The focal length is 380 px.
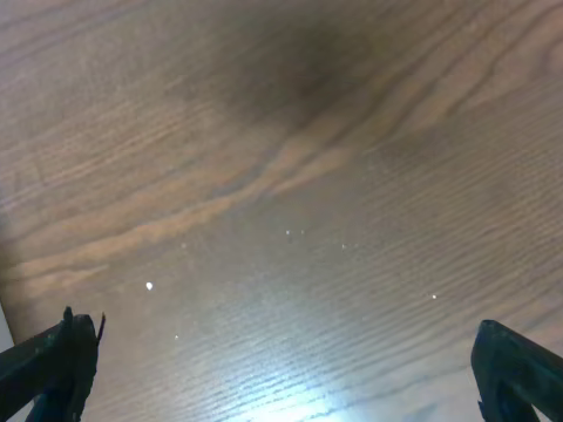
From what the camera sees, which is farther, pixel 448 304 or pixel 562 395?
pixel 448 304

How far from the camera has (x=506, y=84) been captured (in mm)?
272

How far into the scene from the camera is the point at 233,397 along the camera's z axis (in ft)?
0.918

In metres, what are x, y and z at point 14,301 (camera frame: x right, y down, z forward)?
(-0.217, 0.074, 0.308)

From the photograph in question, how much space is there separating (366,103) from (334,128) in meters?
0.030

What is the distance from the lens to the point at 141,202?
30.1cm

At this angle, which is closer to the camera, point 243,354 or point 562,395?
point 562,395

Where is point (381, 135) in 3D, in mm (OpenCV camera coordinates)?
(74, -56, 281)

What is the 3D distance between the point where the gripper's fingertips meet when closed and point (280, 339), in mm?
193

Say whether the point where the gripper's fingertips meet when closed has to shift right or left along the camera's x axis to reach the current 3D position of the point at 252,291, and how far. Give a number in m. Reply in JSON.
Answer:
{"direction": "left", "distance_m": 0.022}

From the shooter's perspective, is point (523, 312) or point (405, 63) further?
point (405, 63)

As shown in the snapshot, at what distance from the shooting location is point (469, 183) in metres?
0.270

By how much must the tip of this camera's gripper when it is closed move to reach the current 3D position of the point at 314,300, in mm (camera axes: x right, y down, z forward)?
(24, 31, 183)

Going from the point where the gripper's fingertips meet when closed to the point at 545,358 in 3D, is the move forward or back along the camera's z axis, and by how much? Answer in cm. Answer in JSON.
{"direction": "back", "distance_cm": 2.3}

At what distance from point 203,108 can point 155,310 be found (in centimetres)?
16.1

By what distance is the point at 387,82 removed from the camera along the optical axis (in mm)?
284

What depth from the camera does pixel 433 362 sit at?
0.264 meters

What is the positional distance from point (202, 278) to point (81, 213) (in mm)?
114

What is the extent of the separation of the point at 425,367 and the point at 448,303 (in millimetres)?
48

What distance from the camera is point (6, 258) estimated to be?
312 mm

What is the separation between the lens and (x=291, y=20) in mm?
297

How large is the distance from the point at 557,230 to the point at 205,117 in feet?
0.882

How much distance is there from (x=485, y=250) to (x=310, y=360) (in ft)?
0.482

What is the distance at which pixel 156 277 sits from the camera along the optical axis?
294mm

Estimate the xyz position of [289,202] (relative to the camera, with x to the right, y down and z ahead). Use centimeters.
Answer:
(0.6, -0.7, 28.6)
